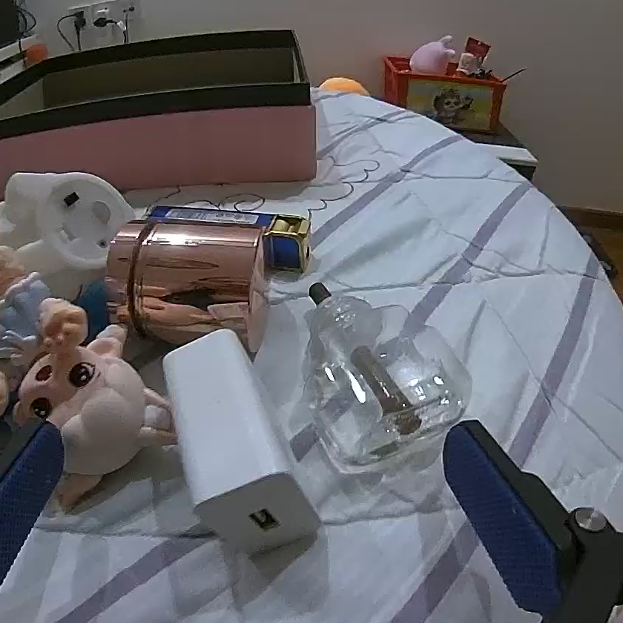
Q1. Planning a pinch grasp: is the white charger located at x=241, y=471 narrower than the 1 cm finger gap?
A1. No

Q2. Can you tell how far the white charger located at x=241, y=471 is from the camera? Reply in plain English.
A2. The depth at the white charger located at x=241, y=471 is 9.2 cm.

